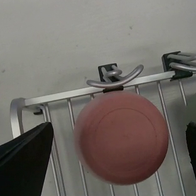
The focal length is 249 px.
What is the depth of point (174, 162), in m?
0.30
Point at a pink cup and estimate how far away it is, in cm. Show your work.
Position in the image: (121, 139)
Endpoints: (90, 168), (154, 104)
Span in the image = sqrt((154 - 90)^2 + (168 - 104)^2) = 91 px
Actual span: about 5.5 cm
Distance = focal length * actual span / span in the image = 249 * 5.5 / 91 = 15.0 cm
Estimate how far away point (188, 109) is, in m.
0.25
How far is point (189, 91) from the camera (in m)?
0.31
